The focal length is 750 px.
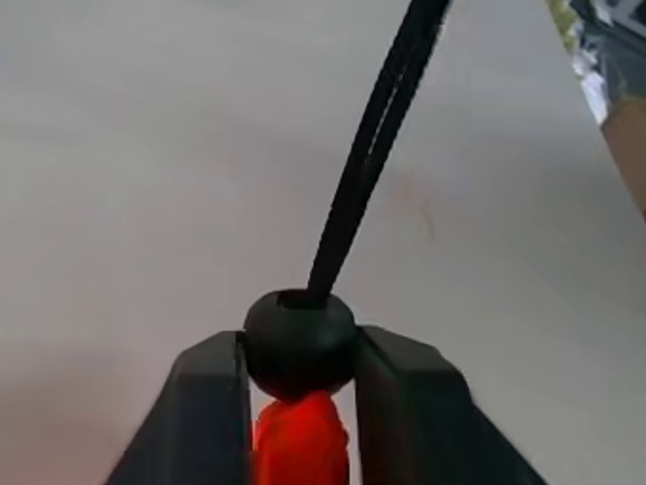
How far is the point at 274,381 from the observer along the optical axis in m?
0.096

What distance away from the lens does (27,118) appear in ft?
0.541

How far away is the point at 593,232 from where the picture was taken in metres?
0.260

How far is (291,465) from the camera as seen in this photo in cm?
8.6

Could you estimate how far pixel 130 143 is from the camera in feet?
0.574

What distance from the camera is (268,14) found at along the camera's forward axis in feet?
0.804

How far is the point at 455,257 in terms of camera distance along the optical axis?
0.692 ft

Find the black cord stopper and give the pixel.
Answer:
[299,341]

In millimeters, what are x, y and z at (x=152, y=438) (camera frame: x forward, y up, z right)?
(71, -19, -17)

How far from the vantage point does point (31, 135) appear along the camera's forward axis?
162mm

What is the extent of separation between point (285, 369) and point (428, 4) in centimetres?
4.6

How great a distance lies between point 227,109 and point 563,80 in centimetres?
18.1

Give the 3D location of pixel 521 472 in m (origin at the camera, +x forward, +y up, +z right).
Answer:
(0.072, -0.022, 0.019)

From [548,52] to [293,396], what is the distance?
0.283 metres
